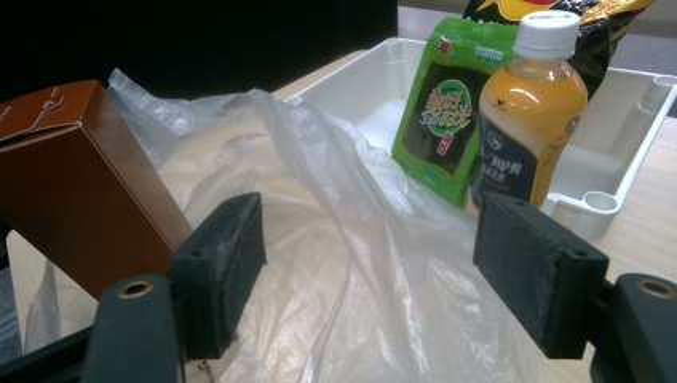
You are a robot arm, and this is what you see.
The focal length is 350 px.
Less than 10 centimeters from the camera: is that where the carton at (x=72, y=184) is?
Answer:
No
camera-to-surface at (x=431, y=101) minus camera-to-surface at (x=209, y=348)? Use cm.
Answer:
The depth of the surface at (x=431, y=101) minus the depth of the surface at (x=209, y=348) comes out to 25.8 centimeters.
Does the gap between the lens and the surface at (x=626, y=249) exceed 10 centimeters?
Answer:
Yes
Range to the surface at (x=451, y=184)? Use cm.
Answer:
From the viewpoint of this photo, the surface at (x=451, y=184) is 30.6 centimeters away.
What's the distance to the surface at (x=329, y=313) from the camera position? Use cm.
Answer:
The surface at (x=329, y=313) has a depth from the camera of 26.4 centimeters.
